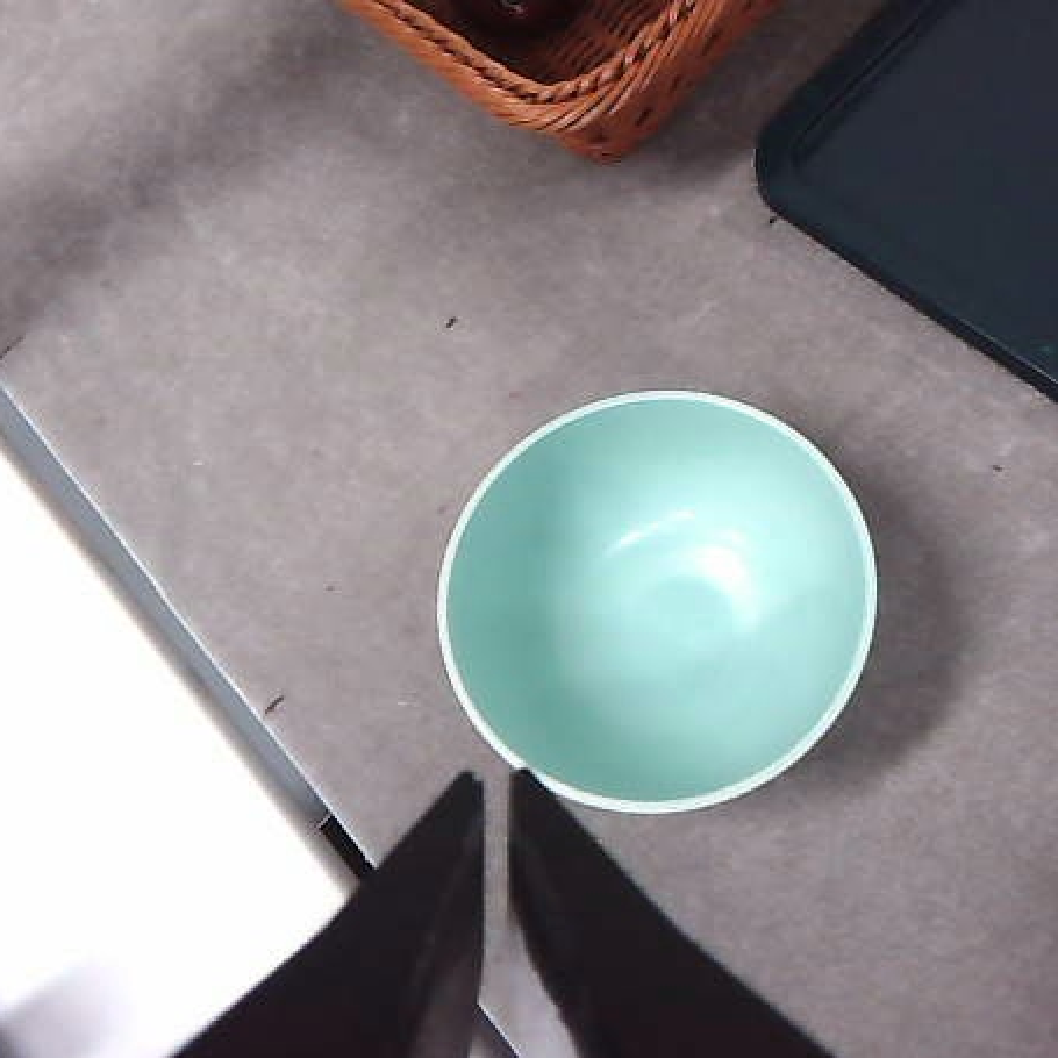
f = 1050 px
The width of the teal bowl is 11.7 centimetres.
